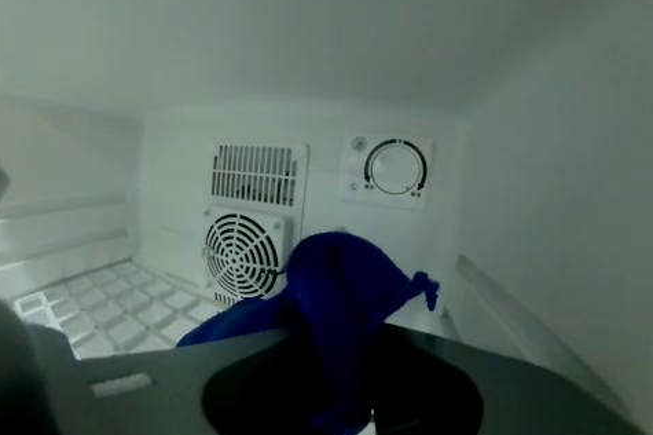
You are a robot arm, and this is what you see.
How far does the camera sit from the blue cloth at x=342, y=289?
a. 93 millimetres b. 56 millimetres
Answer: a
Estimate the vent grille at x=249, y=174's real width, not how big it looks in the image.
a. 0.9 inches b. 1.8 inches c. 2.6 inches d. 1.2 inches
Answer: b
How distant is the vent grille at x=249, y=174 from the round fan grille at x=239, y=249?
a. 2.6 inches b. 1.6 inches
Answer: a
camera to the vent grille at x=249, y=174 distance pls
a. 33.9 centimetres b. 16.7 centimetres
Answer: b
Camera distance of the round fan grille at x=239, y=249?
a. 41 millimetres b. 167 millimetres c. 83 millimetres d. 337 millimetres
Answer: b
